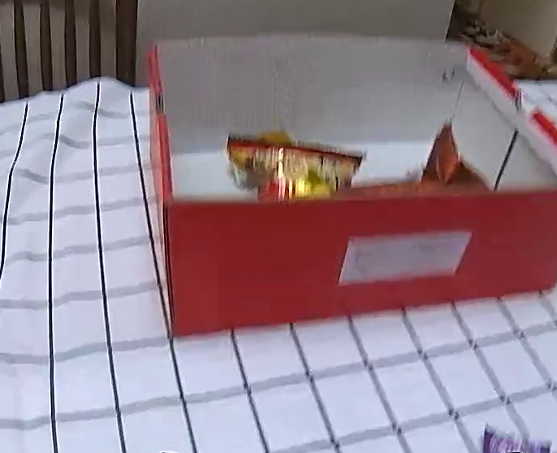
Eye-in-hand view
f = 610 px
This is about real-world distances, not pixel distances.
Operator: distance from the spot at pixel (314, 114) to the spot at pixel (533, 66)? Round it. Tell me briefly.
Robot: About 239 cm.
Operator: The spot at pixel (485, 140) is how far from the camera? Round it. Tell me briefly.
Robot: Around 49 cm.
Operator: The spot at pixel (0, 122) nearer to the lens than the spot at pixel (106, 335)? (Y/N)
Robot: N
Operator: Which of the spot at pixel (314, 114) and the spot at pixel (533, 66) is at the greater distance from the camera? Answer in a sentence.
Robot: The spot at pixel (533, 66) is more distant.
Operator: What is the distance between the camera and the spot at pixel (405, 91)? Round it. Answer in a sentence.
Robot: It's roughly 52 cm from the lens.
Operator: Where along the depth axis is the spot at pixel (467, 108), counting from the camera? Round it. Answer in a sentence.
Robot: It's about 51 cm away.
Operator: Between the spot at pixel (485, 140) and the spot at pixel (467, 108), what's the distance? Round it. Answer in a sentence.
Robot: It comes to 4 cm.
